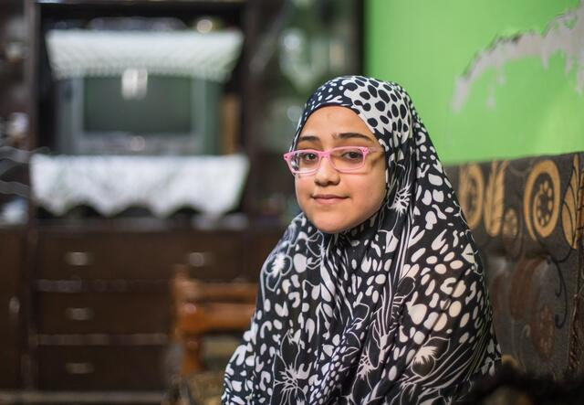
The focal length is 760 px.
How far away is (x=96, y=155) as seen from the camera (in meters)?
3.73

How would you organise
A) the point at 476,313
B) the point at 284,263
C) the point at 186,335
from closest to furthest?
the point at 476,313
the point at 284,263
the point at 186,335

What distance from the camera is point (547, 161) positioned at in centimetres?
143

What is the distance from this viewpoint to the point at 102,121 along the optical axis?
3.79m

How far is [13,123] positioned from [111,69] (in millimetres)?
554

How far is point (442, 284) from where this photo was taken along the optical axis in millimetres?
1177

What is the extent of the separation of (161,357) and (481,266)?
2.62 m

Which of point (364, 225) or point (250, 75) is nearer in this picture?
point (364, 225)

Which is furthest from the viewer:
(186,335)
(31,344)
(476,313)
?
(31,344)

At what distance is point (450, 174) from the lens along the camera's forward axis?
2.04m

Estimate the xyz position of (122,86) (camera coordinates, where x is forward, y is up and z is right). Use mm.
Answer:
(3801, 579, -846)

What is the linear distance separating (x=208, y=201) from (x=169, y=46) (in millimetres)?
793

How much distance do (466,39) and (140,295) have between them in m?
2.08

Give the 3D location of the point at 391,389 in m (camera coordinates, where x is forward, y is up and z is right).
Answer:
(1.18, -0.29, 0.15)

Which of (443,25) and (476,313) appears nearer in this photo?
(476,313)

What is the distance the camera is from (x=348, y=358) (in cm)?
121

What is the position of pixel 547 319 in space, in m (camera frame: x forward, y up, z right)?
(1.41, -0.22, 0.47)

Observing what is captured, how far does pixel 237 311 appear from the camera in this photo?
2.45 metres

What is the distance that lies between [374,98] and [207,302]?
168cm

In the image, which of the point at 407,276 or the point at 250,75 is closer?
the point at 407,276

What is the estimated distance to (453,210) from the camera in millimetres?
1258

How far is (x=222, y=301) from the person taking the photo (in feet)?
9.71

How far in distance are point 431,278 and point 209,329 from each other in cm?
130
